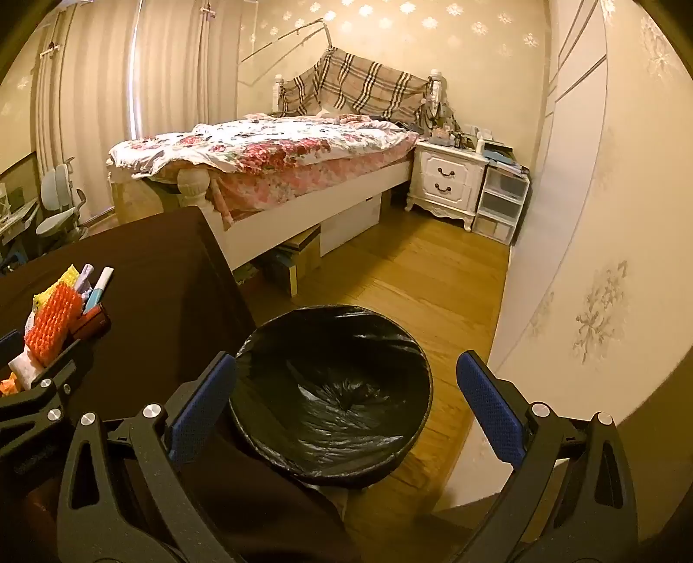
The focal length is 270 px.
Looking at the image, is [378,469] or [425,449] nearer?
[378,469]

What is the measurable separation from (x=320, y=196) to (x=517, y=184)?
4.399ft

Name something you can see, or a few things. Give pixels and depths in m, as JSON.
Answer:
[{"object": "black bag", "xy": [333, 389], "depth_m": 0.421}]

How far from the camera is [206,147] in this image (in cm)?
65.7

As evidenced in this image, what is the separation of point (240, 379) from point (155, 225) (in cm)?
30.7

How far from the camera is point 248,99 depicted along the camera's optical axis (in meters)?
2.673

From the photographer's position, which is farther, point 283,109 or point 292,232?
point 283,109

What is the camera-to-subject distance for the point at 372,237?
5.240ft

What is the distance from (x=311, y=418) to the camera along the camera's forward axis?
0.349 m

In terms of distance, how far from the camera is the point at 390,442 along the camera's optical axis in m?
0.268

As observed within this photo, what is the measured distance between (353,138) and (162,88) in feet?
7.960

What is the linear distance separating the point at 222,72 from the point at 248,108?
0.654 metres

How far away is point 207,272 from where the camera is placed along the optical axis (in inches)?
13.53

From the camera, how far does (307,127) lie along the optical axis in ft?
4.258

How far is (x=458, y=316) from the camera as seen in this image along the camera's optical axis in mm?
1090

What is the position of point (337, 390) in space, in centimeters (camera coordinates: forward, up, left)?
(42.0, -18.5, 1.7)

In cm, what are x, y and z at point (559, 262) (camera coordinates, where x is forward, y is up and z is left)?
(46.1, 4.0, -47.7)

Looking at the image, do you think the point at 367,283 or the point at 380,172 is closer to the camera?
the point at 367,283
